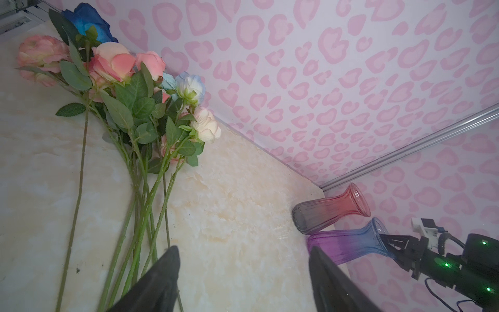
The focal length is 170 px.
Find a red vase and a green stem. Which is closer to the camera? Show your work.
Red vase: pixel (316, 213), depth ≈ 56.5 cm
Green stem: pixel (80, 187), depth ≈ 26.3 cm
Compare the depths: 26.3 < 56.5
Closer: green stem
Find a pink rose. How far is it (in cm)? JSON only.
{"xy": [155, 64], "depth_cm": 34.1}
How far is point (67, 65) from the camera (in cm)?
26.1
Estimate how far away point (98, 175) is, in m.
0.289
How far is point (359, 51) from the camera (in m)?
0.484
